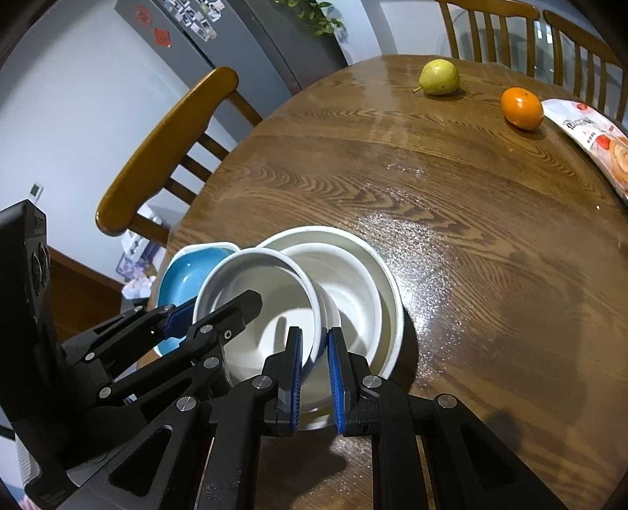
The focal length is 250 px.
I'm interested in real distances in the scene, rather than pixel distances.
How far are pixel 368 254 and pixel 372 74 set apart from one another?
1.382 ft

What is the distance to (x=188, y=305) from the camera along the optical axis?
5.50 inches

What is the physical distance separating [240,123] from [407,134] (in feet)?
5.019

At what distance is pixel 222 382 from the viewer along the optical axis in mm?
87

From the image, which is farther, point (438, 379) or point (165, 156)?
point (165, 156)

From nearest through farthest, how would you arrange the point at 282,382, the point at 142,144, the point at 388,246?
1. the point at 282,382
2. the point at 388,246
3. the point at 142,144

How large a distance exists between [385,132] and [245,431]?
33.3 centimetres

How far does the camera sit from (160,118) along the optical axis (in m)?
1.248

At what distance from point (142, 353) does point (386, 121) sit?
0.365m

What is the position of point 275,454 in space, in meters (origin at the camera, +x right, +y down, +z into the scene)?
(-0.034, 0.178, 0.168)

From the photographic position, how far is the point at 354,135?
1.007 ft

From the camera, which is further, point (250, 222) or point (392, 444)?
point (250, 222)

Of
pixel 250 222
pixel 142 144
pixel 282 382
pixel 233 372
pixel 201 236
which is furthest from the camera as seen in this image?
pixel 142 144

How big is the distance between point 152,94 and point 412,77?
1636 millimetres

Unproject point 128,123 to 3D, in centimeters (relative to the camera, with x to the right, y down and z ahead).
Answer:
(-117.2, -86.5, 109.3)

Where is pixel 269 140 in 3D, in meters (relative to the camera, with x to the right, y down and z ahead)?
(-0.075, -0.198, 0.390)

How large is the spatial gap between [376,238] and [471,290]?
3.89 inches

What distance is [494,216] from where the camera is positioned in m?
0.185

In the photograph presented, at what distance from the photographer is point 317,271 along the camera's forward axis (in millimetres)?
172

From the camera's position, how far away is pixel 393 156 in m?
0.262

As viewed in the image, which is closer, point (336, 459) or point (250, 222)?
point (336, 459)

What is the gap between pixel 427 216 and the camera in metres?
0.214

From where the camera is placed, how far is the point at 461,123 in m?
0.246
